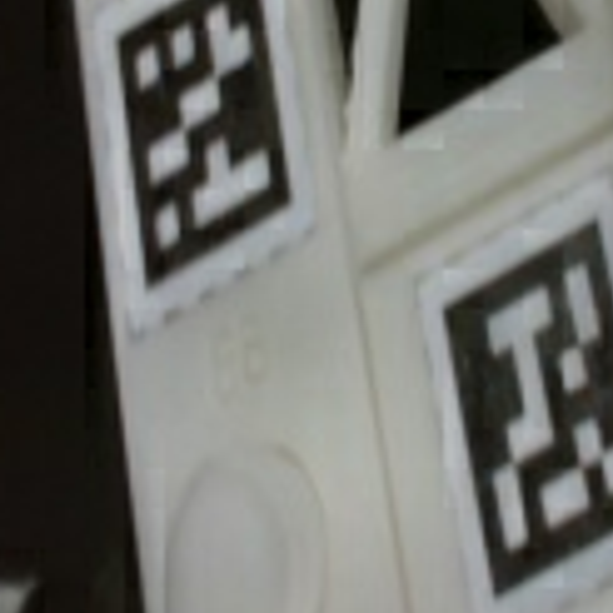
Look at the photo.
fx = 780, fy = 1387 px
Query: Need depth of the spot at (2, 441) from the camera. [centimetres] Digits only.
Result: 20.8
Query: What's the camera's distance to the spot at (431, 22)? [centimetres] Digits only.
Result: 18.1
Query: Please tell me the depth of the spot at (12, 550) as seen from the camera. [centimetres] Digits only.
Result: 21.1
